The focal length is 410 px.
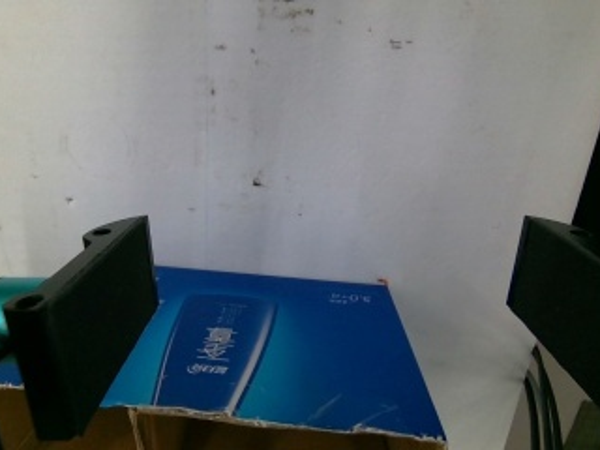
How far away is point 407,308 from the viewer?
0.356 meters

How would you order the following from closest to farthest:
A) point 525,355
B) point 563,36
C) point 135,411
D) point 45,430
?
point 45,430, point 135,411, point 563,36, point 525,355

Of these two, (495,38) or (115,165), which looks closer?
(495,38)

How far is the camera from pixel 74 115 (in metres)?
0.309

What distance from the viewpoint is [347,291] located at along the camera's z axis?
33.2cm

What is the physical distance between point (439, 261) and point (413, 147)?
100 mm

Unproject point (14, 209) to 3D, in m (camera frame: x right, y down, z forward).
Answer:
(-0.237, -0.013, 0.333)

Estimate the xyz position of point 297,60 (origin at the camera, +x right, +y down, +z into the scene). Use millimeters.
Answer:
(-2, -119, 295)

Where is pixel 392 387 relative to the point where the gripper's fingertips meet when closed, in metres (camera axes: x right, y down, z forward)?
(0.043, 0.084, 0.115)

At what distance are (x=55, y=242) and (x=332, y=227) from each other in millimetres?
235

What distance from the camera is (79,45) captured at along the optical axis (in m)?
0.294

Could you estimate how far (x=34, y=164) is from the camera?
32.1cm

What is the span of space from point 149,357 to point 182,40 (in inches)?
8.56

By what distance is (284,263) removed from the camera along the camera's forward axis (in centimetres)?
34.4

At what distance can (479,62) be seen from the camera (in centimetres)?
29.4

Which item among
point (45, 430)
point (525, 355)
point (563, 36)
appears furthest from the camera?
point (525, 355)

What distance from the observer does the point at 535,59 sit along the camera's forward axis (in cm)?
29.3

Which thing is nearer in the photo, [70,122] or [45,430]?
[45,430]

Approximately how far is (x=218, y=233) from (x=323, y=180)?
0.097m

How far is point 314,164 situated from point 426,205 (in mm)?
96

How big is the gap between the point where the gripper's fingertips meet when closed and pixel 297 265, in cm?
23.3

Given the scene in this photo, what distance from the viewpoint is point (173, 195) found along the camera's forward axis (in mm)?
328

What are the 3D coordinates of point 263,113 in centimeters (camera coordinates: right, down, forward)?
(-2.8, -8.4, 30.7)

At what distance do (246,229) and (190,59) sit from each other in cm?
13.6

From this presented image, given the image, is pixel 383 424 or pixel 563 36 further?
pixel 563 36

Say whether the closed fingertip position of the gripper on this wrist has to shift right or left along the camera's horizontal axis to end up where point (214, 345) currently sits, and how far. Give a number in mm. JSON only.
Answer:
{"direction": "left", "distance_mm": 60}

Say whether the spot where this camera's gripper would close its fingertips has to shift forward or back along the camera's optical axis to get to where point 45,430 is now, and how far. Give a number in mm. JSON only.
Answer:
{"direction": "back", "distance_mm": 43}
